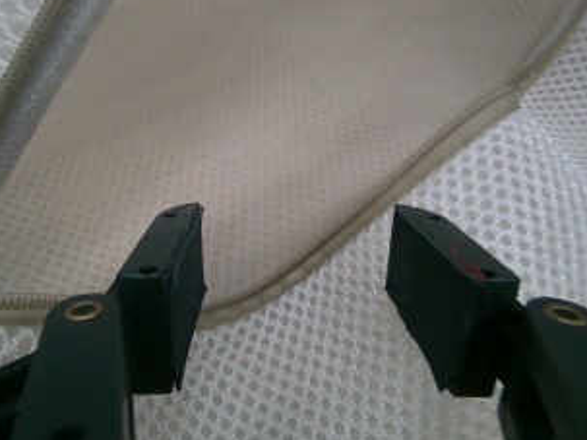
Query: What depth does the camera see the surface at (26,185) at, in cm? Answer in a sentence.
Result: The distance from the camera to the surface at (26,185) comes out to 14.5 centimetres.
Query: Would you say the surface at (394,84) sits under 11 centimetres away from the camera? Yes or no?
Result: No
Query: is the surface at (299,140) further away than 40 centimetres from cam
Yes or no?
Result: No
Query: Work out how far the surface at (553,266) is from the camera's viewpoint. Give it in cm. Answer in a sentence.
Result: The camera depth at the surface at (553,266) is 15.3 centimetres.
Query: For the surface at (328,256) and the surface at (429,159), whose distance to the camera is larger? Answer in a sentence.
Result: As for the surface at (328,256) and the surface at (429,159), the farther away is the surface at (429,159).
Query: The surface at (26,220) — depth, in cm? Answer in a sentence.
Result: The z-distance from the camera to the surface at (26,220) is 13.2 centimetres.
